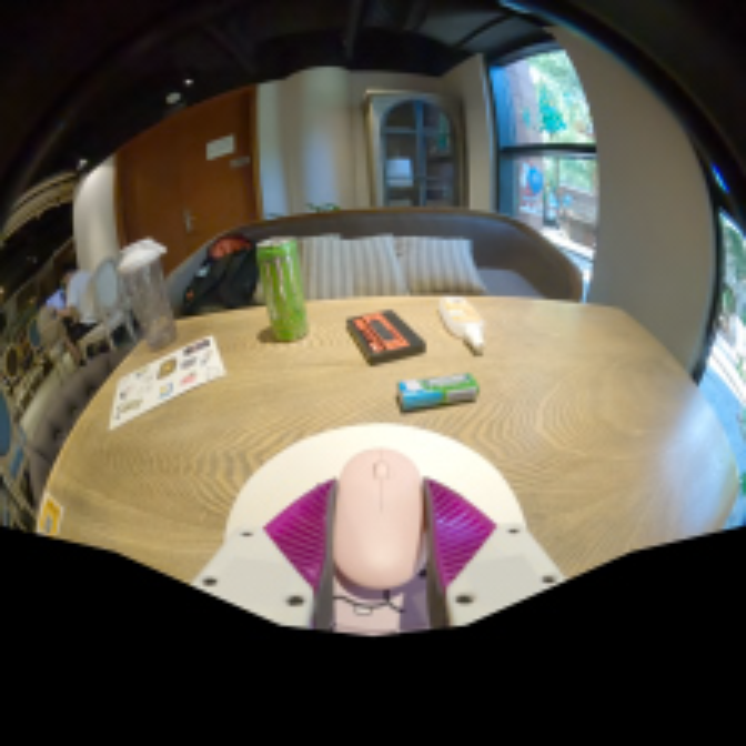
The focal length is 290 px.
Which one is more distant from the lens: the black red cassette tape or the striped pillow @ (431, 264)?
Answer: The striped pillow is farther.
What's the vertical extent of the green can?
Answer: I'd say 144 mm.
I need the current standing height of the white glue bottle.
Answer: I'd say 23 mm.
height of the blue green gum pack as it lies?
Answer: It's 22 mm tall.
